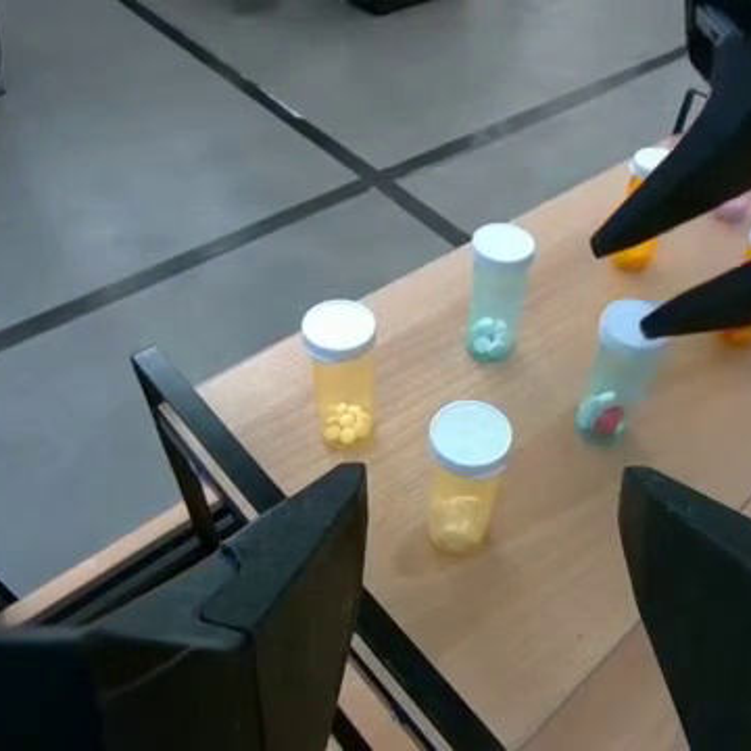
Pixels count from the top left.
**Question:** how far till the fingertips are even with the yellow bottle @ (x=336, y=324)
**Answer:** 0.138 m

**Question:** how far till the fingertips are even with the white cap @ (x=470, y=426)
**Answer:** 0.102 m

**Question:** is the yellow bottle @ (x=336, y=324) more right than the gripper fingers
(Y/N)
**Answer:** N

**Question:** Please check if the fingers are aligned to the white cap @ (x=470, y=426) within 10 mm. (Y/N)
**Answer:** N

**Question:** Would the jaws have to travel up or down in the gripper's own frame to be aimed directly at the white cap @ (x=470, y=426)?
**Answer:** down

